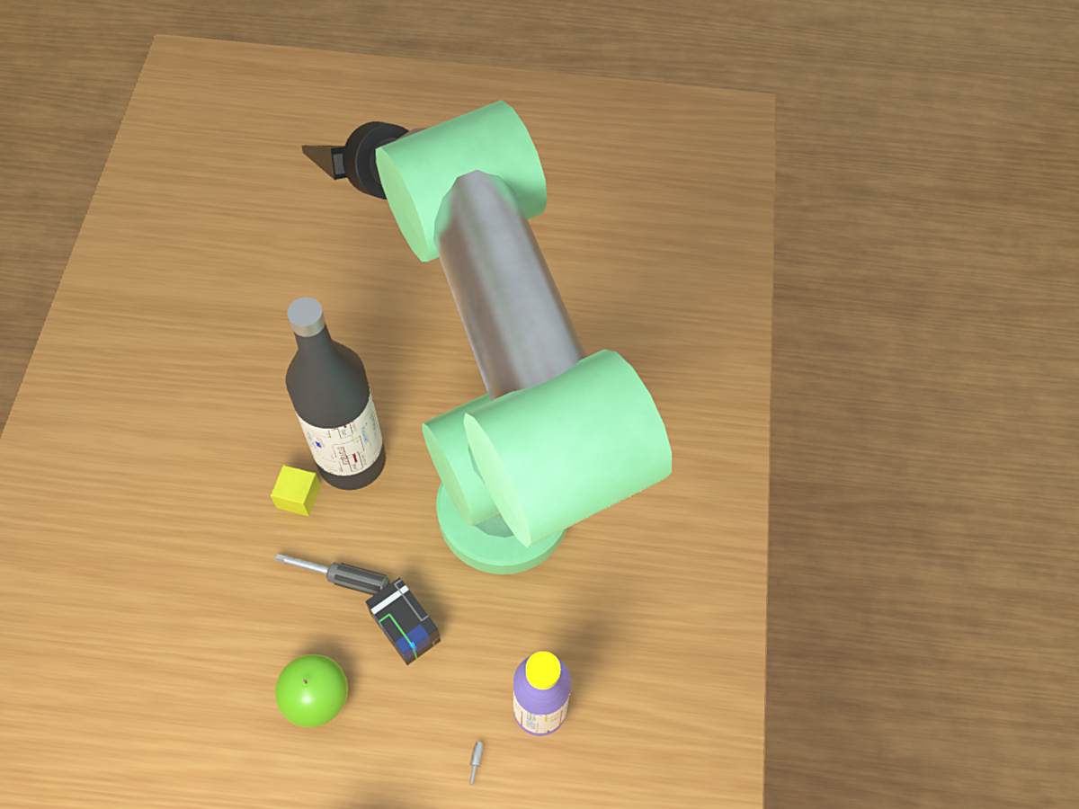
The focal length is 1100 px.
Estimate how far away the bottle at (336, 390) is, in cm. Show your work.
Actual size: about 7.1 cm
Edge pixels: (294, 407), (366, 379)
Size in the image = sqrt((366 - 294)^2 + (407 - 379)^2) = 77 px
Depth = focal length * actual size / size in the image = 1100 * 7.1 / 77 = 101.4 cm
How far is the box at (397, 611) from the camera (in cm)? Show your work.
Actual size: about 7.6 cm
Edge pixels: (381, 589), (426, 651)
Size in the image = sqrt((426 - 381)^2 + (651 - 589)^2) = 77 px
Depth = focal length * actual size / size in the image = 1100 * 7.6 / 77 = 108.6 cm
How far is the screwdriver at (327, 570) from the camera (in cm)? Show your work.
Actual size: about 12.2 cm
Edge pixels: (275, 556), (385, 586)
Size in the image = sqrt((385 - 275)^2 + (586 - 556)^2) = 114 px
Depth = focal length * actual size / size in the image = 1100 * 12.2 / 114 = 117.7 cm
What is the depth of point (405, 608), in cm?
108.9
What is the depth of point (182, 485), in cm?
119.7
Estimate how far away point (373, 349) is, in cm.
128.1
